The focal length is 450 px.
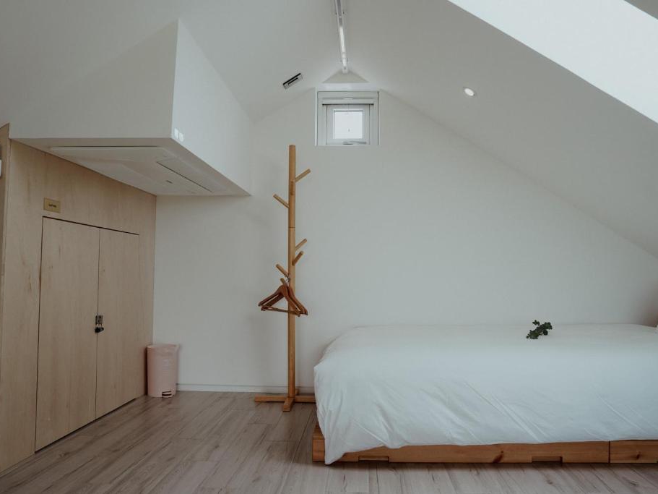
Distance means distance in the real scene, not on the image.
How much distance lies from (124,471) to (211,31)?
251 centimetres

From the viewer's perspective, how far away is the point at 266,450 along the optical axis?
2734mm

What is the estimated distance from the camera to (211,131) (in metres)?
3.01

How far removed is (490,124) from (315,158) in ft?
4.91

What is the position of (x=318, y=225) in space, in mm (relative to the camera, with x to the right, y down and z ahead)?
(-87, -191, 4012)

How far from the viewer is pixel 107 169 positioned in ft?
9.92

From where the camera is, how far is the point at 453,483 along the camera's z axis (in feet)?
7.59

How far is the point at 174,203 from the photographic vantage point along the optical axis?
4131 millimetres

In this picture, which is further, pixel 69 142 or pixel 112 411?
pixel 112 411

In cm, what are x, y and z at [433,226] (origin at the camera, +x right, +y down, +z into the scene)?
(91, -18, 394)

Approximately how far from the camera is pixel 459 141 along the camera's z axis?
3.96 m

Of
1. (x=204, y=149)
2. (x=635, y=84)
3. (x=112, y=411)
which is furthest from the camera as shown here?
(x=112, y=411)

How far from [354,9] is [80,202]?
2.28m

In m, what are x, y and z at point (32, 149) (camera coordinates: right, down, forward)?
(-1.70, -0.56, 2.65)

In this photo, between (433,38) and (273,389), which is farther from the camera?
(273,389)

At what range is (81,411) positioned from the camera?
310 centimetres

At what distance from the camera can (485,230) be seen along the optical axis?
12.8 ft

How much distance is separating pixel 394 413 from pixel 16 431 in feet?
6.79

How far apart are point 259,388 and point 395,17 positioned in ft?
10.1

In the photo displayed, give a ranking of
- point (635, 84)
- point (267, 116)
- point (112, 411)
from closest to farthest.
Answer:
point (635, 84) → point (112, 411) → point (267, 116)

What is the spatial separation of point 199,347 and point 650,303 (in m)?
3.87

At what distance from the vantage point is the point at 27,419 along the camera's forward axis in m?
2.61

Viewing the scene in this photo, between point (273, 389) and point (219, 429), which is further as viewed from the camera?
point (273, 389)
